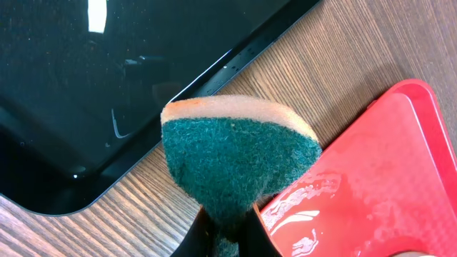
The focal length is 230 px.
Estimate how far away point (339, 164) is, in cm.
24.4
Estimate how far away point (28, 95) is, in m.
0.15
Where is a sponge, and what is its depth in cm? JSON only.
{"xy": [241, 146], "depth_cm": 7.0}
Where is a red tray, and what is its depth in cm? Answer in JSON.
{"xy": [368, 206], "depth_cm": 27.3}
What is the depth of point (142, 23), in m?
0.16
